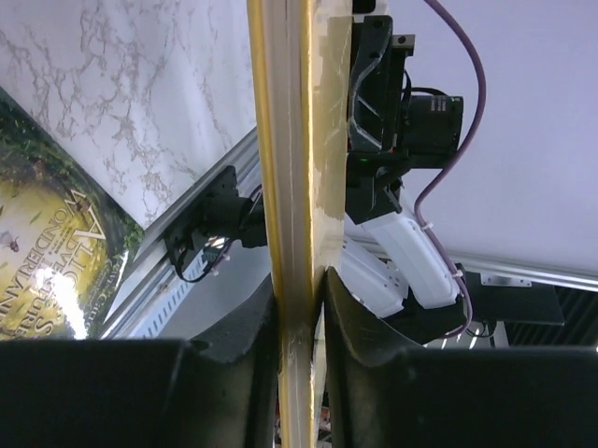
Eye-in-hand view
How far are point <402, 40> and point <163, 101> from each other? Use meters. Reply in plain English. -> A straight line from point <402, 40> to point <163, 101> would be 0.27 m long.
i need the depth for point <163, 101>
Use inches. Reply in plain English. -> The distance from the camera to point <163, 101> is 16 in.
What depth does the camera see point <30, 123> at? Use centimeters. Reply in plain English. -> Point <30, 123> lies at roughly 25 cm from the camera.
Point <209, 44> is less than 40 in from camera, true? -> yes
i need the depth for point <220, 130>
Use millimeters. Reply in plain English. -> In camera coordinates, point <220, 130> has a depth of 557 mm.
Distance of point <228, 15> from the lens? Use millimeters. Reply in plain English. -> Along the camera's viewing axis, point <228, 15> is 527 mm out.
